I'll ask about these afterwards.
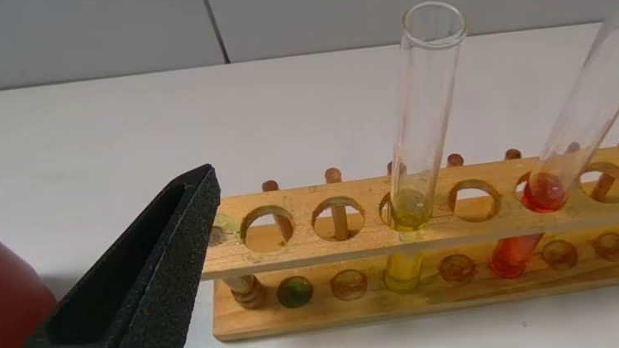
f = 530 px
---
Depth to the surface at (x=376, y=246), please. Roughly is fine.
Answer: 218mm
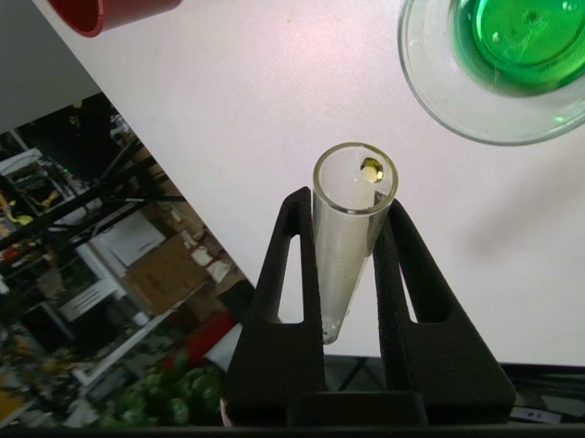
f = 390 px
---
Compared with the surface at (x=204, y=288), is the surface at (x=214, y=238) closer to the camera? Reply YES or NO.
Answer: YES
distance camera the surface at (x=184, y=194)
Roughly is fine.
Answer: 517mm
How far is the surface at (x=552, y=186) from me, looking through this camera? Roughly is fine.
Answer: 205mm
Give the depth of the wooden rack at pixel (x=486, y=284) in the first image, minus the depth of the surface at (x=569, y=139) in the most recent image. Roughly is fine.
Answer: 90mm
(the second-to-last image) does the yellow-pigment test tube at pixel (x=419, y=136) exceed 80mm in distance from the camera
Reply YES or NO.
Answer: YES
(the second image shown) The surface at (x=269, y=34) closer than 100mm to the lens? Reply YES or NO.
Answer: NO
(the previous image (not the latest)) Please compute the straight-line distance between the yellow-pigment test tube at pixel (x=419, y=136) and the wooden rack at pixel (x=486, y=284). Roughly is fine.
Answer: 143mm
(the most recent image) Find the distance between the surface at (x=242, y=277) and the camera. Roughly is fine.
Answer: 2767mm
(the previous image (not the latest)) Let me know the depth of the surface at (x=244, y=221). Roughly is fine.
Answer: 234mm
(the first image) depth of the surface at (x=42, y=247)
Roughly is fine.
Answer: 351mm
